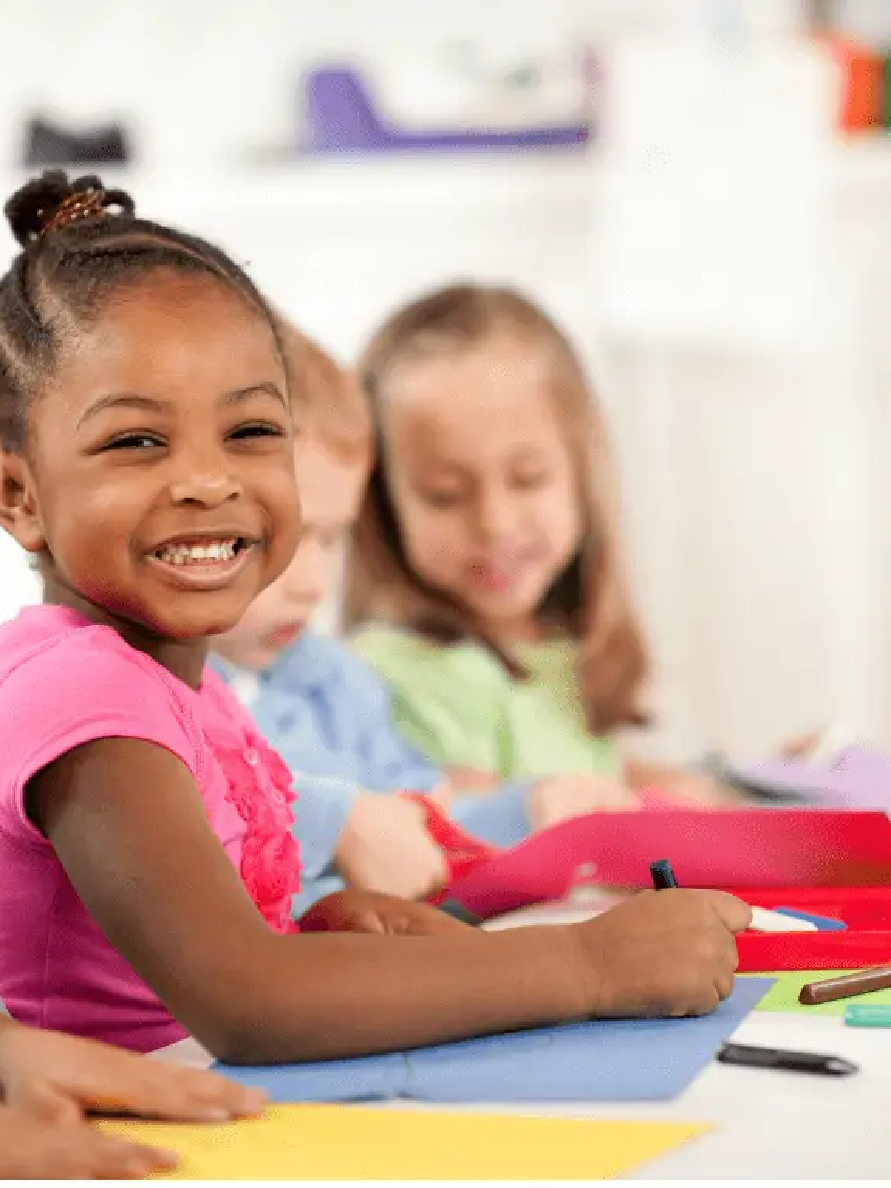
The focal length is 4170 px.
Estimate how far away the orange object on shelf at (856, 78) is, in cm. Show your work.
Edges: (838, 34), (861, 136)
True size across the line of sight: about 14.3 cm
Apparent size = sqrt((861 - 838)^2 + (136 - 34)^2) = 105 px
Distance from the camera = focal length * true size / apparent size = 4170 * 14.3 / 105 = 567.9 cm
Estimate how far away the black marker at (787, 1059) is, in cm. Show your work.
Edges: (717, 1052), (858, 1069)
True size across the line of sight: about 7.4 cm
Apparent size = sqrt((858 - 717)^2 + (1069 - 1052)^2) = 142 px
Distance from the camera = focal length * true size / apparent size = 4170 * 7.4 / 142 = 217.3 cm
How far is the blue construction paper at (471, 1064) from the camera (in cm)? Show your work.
Edges: (222, 1074), (772, 980)
True size across the line of sight: about 29.2 cm
Apparent size = sqrt((772 - 222)^2 + (1074 - 980)^2) = 558 px
Distance from the camera = focal length * true size / apparent size = 4170 * 29.2 / 558 = 218.2 cm
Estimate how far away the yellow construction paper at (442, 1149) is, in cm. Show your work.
Edges: (100, 1126), (707, 1126)
True size across the line of sight: about 30.2 cm
Apparent size = 707 - 100 = 607 px
Distance from the camera = focal length * true size / apparent size = 4170 * 30.2 / 607 = 207.5 cm
